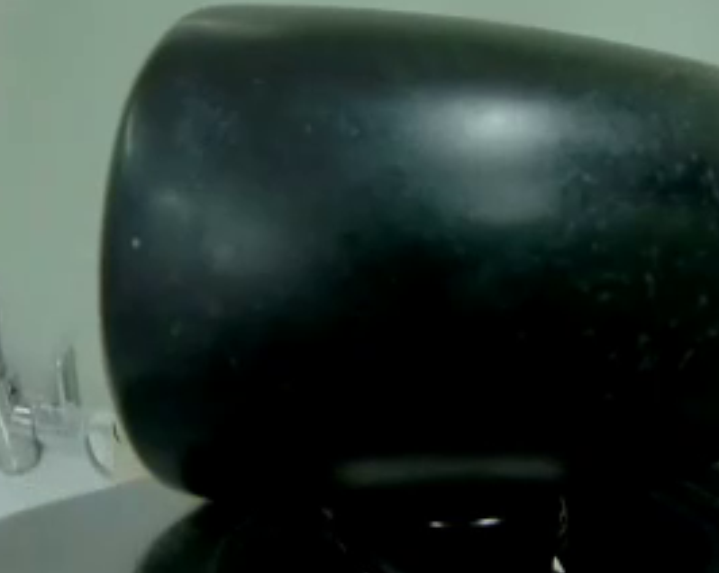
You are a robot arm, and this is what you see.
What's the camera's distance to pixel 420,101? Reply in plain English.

5.8 cm from the camera.

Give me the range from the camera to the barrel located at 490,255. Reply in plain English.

Roughly 5.6 cm.

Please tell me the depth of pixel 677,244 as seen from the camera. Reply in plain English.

It's about 5.1 cm away.

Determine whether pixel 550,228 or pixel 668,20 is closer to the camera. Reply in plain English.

Pixel 550,228 is closer to the camera.

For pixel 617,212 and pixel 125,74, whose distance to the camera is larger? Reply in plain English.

The farther one is pixel 125,74.

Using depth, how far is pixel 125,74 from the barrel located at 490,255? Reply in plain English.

Approximately 58.9 cm.

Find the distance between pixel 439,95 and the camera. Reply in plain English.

The depth is 5.8 cm.

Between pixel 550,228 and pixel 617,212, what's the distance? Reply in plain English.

I'd say 1.2 cm.

